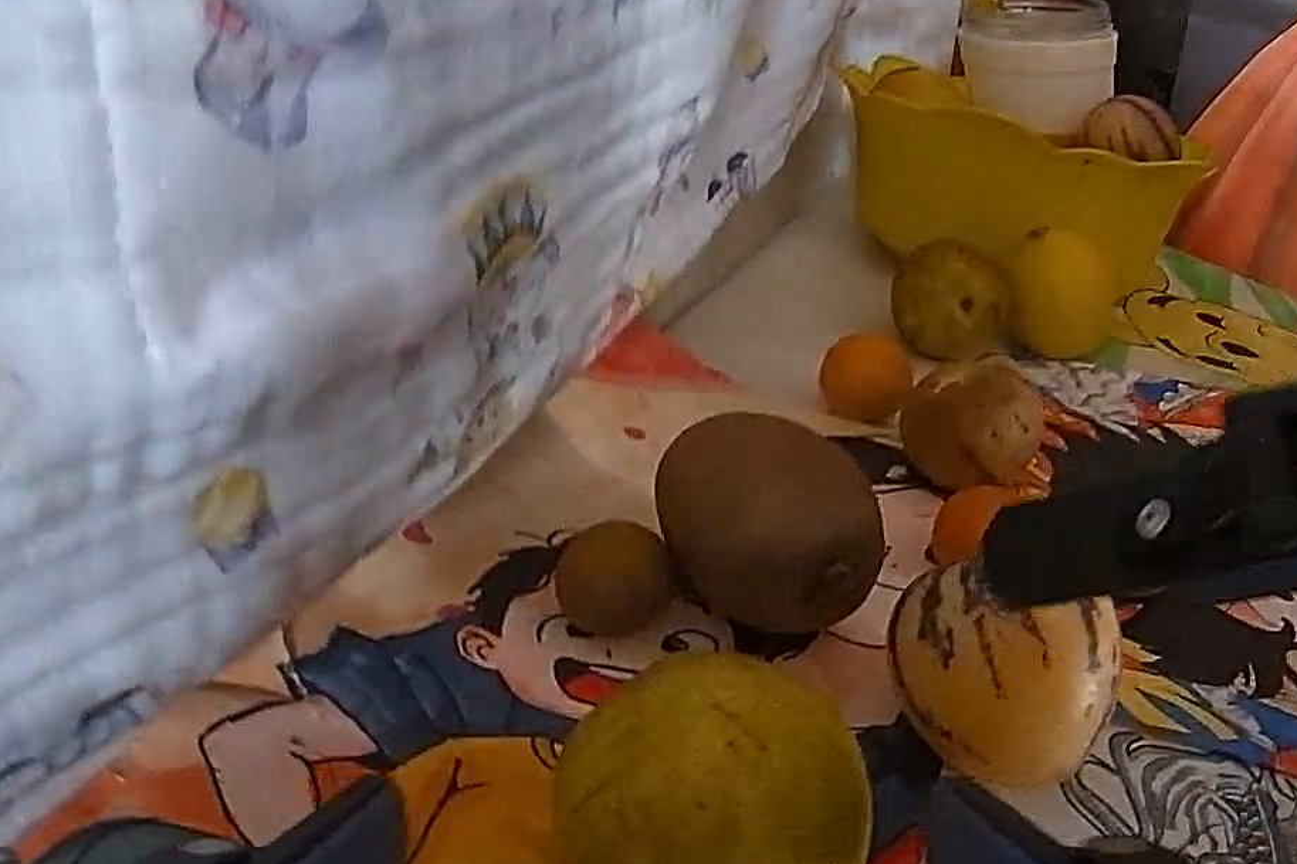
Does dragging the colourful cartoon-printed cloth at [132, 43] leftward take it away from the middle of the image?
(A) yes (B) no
A

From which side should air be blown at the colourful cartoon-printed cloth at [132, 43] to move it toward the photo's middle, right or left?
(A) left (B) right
A

